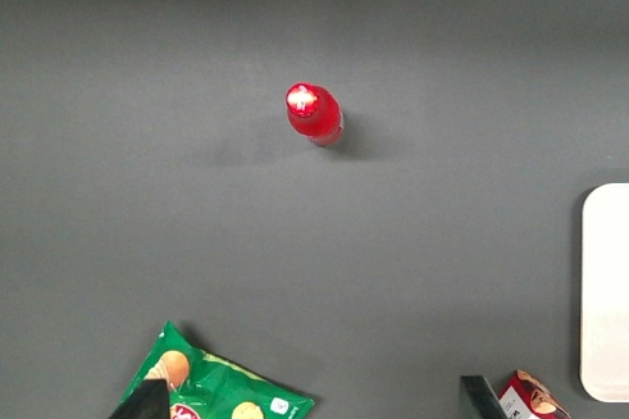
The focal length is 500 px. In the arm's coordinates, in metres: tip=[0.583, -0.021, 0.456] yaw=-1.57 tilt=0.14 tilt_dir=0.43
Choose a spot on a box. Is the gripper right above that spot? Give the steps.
Box: at (536, 401)
Spot straight below the gripper: (356, 245)
Offset right in the image: about 0.192 m
Offset up in the image: about -0.160 m
Image right, in the arm's axes = (cos(yaw), sin(yaw)) = (cos(-1.57), sin(-1.57)) = (0.001, -1.000)
Image up, in the arm's axes = (-sin(yaw), cos(yaw)) = (1.000, 0.001)
Move = offset right * image right + offset up * image up = 0.192 * (0.001, -1.000) + (-0.160) * (1.000, 0.001) = (-0.160, -0.192) m
Target = tip + move = (0.583, -0.021) + (-0.160, -0.192) = (0.423, -0.213) m
Distance to move = sqrt((-0.160)^2 + (-0.192)^2) = 0.250 m
Lined up (within 0.02 m)? 0.250 >= 0.02, so no
